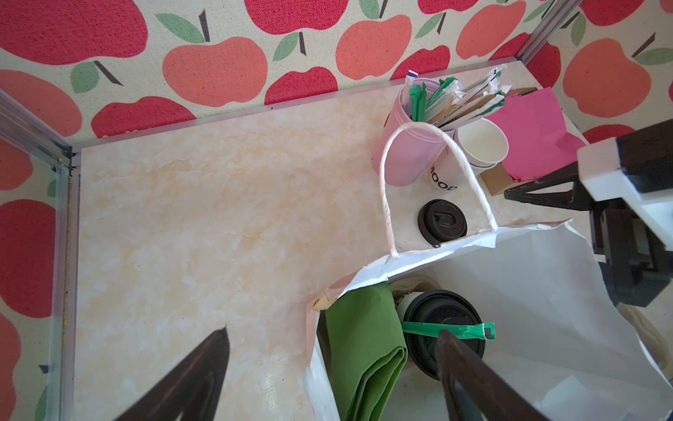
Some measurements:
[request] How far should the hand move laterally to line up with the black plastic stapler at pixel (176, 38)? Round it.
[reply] I can't answer that: there isn't a black plastic stapler in the photo.
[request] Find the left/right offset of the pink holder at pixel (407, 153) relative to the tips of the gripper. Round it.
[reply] Roughly 5 inches right.
